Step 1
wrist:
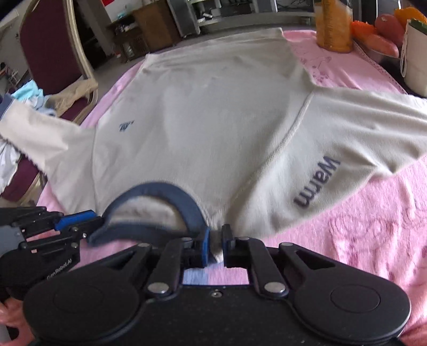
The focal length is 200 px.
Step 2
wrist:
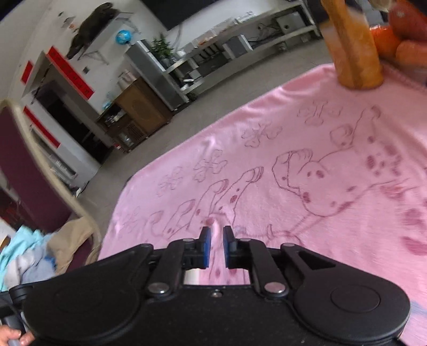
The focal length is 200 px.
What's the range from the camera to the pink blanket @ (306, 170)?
roughly 9 inches
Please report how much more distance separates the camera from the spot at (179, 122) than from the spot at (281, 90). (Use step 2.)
roughly 62 inches
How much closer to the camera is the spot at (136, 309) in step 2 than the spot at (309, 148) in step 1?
6 inches
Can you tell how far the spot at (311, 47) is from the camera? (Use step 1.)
roughly 13 inches
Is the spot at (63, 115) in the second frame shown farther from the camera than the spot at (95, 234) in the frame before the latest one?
yes
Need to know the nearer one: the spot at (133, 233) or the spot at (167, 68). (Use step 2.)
the spot at (133, 233)
